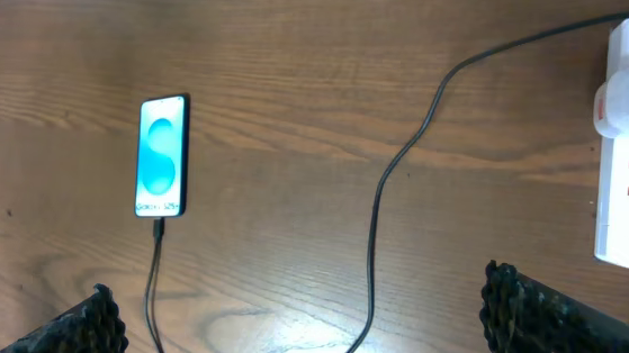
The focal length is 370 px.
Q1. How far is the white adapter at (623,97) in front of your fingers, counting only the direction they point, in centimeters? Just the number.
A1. 20.2

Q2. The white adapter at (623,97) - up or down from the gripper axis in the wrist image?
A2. up

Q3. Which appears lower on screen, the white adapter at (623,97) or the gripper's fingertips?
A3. the gripper's fingertips

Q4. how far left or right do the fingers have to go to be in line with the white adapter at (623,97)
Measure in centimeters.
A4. right: 24.9

